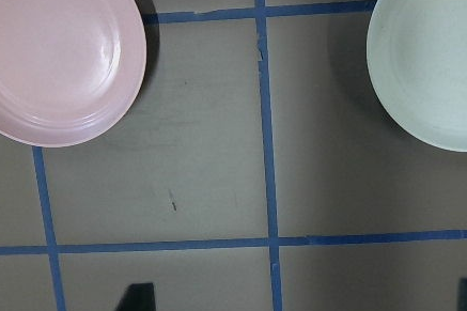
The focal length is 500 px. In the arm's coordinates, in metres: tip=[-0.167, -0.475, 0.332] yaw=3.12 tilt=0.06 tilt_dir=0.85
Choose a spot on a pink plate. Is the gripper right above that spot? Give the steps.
Pink plate: at (42, 29)
Going straight down, the gripper lands at: (293, 116)
Gap right in the image ≈ -0.243 m
Gap up in the image ≈ 0.092 m
Image right, in the arm's axes = (cos(yaw), sin(yaw)) = (cos(3.12), sin(3.12)) = (-1.000, 0.022)
Image up, in the arm's axes = (-sin(yaw), cos(yaw)) = (-0.022, -1.000)
Move = gap right · image right + gap up · image up = -0.243 · (-1.000, 0.022) + 0.092 · (-0.022, -1.000) = (0.241, -0.097) m
Target = tip + move = (-0.167, -0.475) + (0.241, -0.097) = (0.074, -0.572) m
Length of the move = √(0.241² + (-0.097)²) = 0.260 m
Lined up (within 0.02 m)? 0.260 ≥ 0.02, so no
